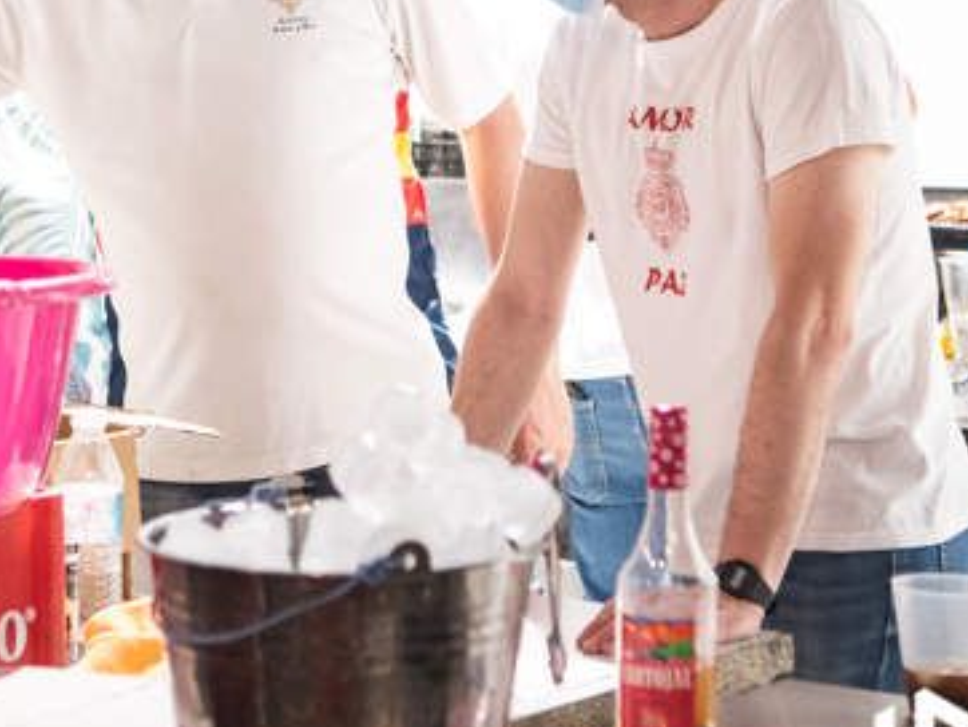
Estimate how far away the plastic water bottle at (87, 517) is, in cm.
238.5
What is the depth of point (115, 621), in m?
2.225
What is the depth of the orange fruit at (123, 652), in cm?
202.7
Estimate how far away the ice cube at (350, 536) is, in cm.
164.0
